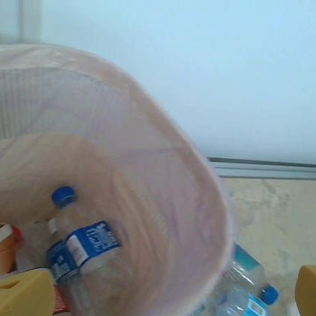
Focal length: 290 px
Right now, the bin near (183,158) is 0.15 meters from the gripper tips.
